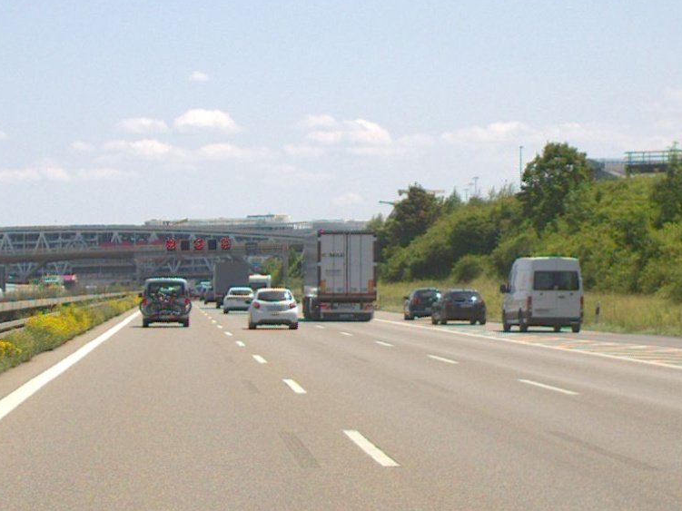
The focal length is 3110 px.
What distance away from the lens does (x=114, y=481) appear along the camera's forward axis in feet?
74.5

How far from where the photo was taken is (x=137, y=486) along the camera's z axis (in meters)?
21.9

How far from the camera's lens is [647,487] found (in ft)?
72.6

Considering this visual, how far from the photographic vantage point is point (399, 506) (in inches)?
790

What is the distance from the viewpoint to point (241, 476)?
909 inches

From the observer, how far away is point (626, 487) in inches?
870

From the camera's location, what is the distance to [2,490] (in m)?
21.6
